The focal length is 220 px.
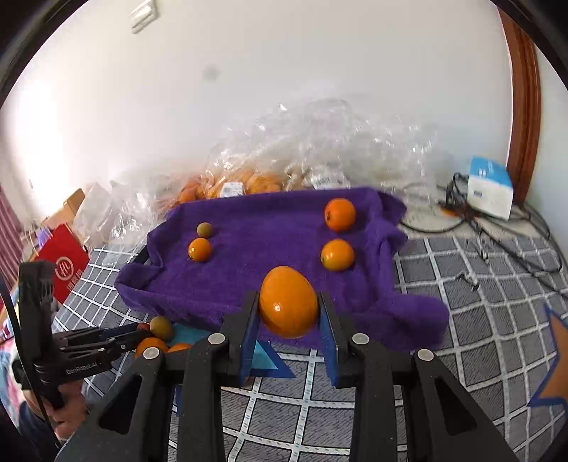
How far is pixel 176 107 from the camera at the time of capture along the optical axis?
1.335 feet

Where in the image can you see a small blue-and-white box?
[490, 187]

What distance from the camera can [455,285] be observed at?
0.566ft

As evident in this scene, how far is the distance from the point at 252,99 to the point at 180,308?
0.406m

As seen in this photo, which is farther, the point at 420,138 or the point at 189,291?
the point at 420,138

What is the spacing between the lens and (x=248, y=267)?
25.6 centimetres

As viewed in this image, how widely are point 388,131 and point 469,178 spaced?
15.7 centimetres

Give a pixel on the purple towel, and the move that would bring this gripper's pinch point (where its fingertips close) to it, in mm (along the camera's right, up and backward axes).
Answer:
(270, 249), offset (-23, 27, -145)

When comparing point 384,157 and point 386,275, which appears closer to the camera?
point 386,275

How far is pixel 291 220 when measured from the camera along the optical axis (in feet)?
1.033

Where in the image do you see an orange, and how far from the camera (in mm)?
[288,302], 99 mm

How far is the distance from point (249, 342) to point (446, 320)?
0.523 feet

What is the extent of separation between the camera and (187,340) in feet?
0.629

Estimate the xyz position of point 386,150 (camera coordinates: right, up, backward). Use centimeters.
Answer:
(16.9, 15.6, -32.6)

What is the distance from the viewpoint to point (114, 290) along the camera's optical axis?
0.892 ft

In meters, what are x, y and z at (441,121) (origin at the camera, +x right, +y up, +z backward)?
(0.310, 0.243, -0.309)

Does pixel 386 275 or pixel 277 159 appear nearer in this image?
pixel 386 275

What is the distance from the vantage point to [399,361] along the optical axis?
6.5 cm

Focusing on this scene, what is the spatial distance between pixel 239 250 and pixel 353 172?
0.218 metres

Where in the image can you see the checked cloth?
(479,320)

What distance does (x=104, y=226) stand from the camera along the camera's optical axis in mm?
480
